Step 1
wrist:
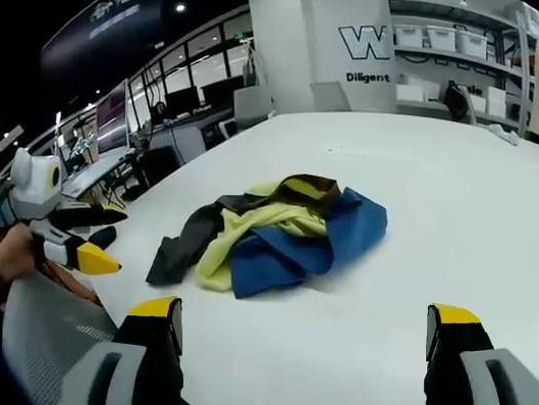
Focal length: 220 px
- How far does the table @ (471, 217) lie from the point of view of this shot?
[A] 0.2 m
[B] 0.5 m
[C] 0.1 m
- [A] 0.2 m
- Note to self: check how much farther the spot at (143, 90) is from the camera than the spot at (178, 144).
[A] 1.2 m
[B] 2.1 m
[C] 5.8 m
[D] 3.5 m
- [B] 2.1 m
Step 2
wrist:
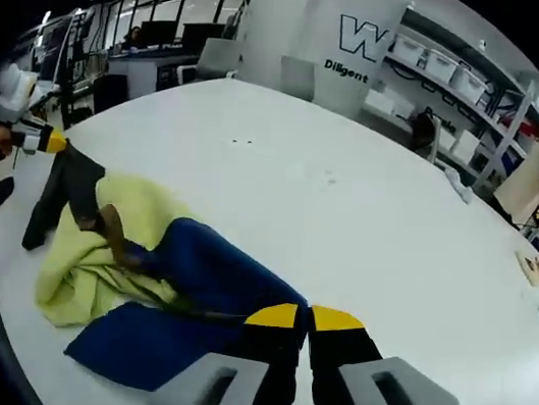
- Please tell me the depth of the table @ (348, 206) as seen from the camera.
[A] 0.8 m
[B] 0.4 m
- [B] 0.4 m
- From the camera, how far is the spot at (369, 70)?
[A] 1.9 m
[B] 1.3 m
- [A] 1.9 m
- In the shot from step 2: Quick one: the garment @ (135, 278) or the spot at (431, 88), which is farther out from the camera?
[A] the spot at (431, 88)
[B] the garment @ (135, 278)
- [A] the spot at (431, 88)
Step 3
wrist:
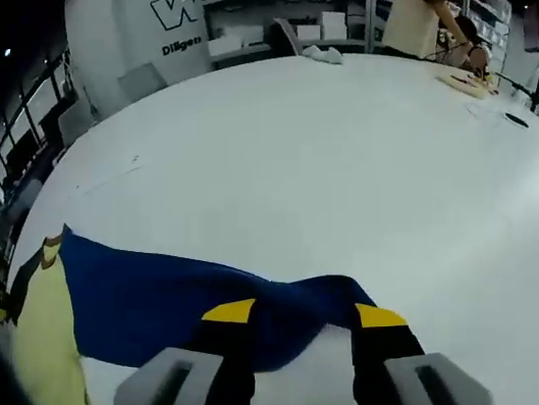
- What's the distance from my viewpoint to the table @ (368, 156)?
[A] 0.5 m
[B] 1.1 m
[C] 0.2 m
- [C] 0.2 m
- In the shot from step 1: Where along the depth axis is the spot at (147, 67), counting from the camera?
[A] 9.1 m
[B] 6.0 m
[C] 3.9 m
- [C] 3.9 m
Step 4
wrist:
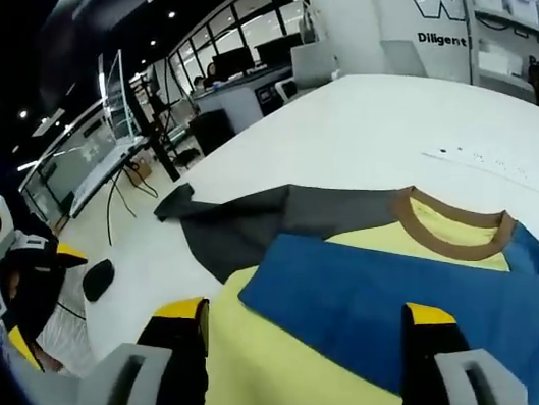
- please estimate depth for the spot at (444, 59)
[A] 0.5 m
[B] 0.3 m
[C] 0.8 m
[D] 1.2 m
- [D] 1.2 m
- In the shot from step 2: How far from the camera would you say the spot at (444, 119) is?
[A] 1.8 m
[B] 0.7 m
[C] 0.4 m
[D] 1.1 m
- [A] 1.8 m
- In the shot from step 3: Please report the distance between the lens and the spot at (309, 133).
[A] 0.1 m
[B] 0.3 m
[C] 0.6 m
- [B] 0.3 m
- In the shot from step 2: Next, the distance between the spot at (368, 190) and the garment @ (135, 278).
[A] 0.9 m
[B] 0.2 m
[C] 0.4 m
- [C] 0.4 m
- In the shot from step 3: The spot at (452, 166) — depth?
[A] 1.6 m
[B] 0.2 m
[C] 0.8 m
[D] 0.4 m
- [B] 0.2 m
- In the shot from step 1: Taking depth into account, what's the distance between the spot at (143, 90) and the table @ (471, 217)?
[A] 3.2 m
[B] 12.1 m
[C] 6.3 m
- [C] 6.3 m
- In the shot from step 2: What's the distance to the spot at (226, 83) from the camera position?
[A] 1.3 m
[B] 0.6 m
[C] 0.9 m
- [C] 0.9 m
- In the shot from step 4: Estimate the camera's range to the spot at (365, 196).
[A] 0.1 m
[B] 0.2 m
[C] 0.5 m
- [B] 0.2 m
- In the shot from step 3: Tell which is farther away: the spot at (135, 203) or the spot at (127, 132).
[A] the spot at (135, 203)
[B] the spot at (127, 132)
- [B] the spot at (127, 132)
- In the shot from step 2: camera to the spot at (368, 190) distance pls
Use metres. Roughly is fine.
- 0.4 m
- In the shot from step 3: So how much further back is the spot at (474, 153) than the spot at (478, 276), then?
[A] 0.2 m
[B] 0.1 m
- [B] 0.1 m
